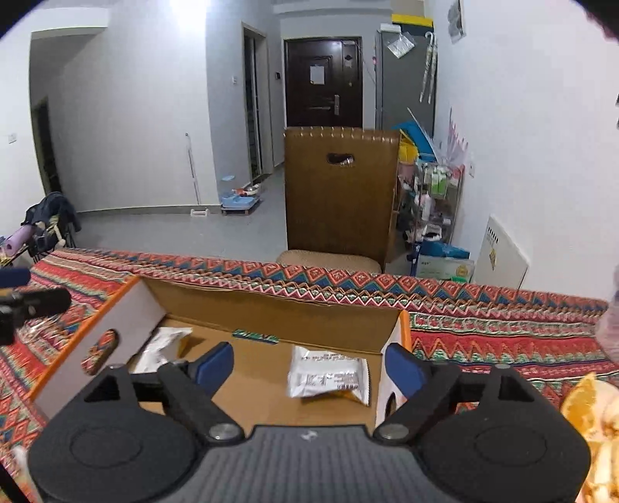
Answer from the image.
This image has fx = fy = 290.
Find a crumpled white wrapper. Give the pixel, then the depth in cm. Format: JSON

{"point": [161, 344], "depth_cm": 29.5}

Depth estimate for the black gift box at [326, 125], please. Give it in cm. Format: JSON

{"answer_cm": null}

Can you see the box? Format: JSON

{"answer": true}

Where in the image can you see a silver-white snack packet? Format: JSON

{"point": [329, 375]}

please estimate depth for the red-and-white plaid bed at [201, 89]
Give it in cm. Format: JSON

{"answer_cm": null}

